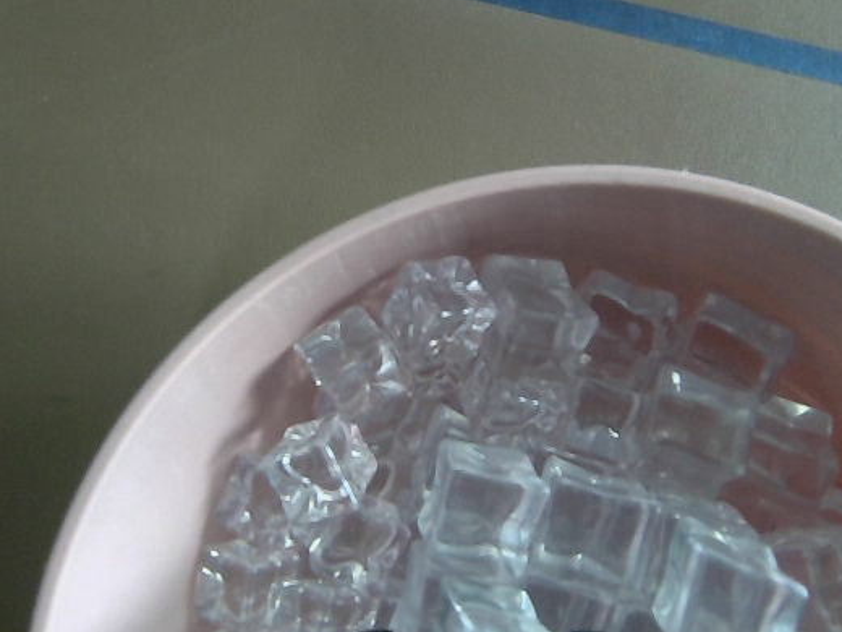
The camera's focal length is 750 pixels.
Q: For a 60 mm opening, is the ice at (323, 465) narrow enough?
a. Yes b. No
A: a
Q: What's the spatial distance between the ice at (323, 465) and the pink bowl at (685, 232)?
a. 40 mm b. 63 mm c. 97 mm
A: c
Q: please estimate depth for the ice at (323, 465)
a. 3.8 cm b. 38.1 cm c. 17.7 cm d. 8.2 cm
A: c
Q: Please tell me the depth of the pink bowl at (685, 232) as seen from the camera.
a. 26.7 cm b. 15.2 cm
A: b
